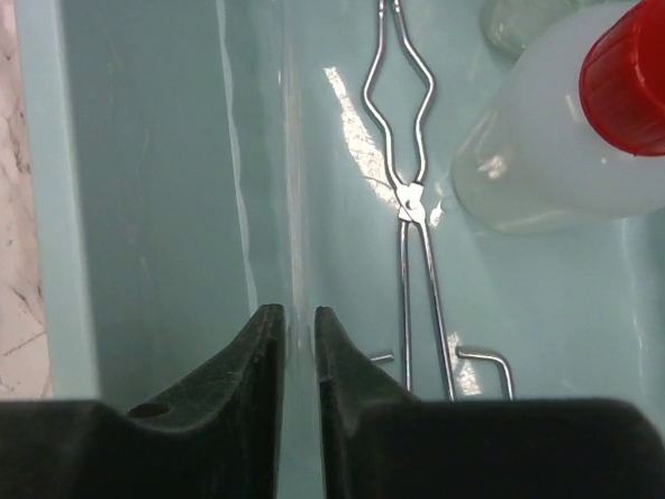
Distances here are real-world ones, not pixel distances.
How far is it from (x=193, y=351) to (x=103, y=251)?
4.7cm

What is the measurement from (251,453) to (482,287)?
0.558 ft

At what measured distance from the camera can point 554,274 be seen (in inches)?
8.84

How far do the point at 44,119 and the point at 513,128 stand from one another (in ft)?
0.386

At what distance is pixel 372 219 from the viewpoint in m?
0.231

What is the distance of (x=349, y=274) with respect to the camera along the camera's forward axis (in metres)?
0.232

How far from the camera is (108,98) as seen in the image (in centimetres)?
11.5

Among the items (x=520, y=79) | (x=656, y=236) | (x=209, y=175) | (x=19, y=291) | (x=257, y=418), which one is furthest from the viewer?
(x=19, y=291)

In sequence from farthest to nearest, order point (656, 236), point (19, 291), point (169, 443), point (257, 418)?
point (19, 291), point (656, 236), point (257, 418), point (169, 443)

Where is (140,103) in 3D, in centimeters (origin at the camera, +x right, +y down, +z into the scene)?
(-5.2, -3.9, 12.9)

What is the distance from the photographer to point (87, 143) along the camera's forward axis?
0.106 meters

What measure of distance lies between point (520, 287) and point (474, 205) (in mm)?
47

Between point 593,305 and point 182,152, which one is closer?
point 182,152

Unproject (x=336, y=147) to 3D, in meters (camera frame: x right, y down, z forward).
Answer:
(0.002, -0.049, 0.234)

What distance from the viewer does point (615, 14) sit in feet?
0.409

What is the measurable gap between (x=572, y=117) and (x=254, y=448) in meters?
0.104

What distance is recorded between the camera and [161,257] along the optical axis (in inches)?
5.12

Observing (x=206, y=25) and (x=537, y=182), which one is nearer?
(x=537, y=182)

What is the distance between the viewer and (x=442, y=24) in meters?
0.232

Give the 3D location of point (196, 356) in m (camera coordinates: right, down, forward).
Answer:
(-0.041, 0.032, 0.144)

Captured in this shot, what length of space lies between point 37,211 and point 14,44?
21.9 cm

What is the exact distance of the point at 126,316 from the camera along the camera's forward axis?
11.2 cm

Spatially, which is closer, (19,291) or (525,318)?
(525,318)
